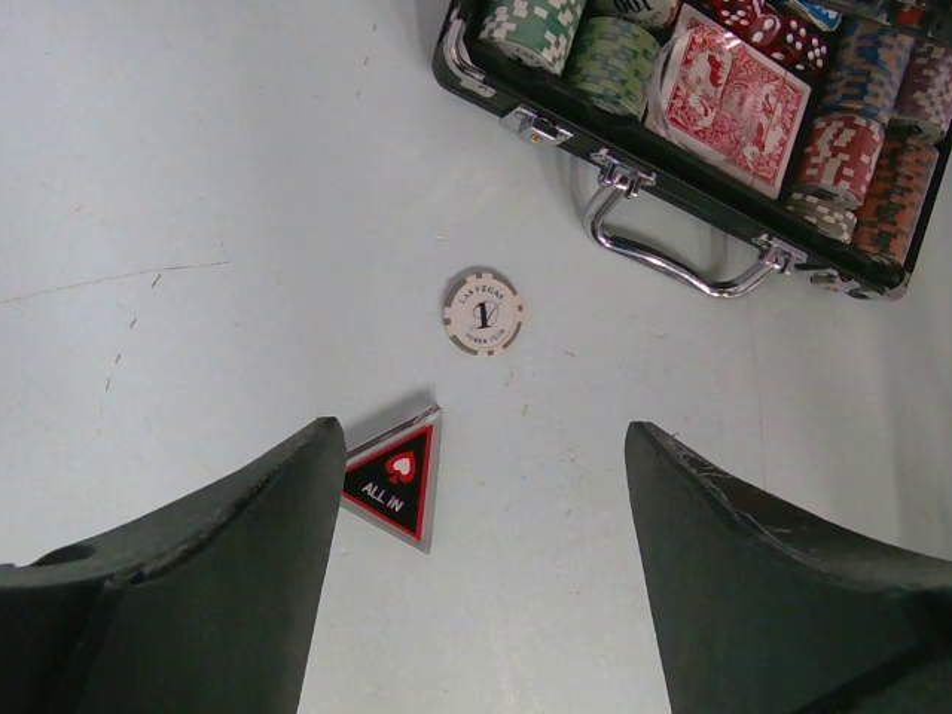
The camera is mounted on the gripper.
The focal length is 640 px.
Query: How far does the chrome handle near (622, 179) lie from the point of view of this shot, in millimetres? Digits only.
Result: 297
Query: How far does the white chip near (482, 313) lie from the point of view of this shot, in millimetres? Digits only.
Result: 310
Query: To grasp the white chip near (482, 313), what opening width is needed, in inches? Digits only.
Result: 1.6
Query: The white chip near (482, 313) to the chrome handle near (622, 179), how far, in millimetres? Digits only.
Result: 90
